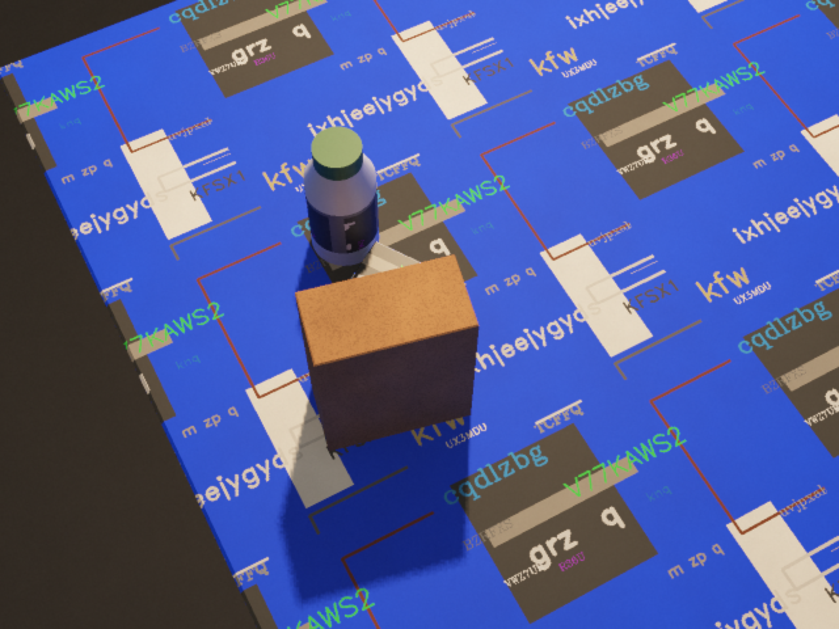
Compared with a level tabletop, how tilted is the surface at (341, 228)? 90 deg
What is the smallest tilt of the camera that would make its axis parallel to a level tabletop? 61 deg
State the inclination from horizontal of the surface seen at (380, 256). 0 deg
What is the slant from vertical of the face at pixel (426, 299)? 90 deg
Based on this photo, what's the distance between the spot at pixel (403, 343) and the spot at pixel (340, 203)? 13 centimeters
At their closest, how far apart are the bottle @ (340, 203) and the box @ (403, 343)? 8 centimeters
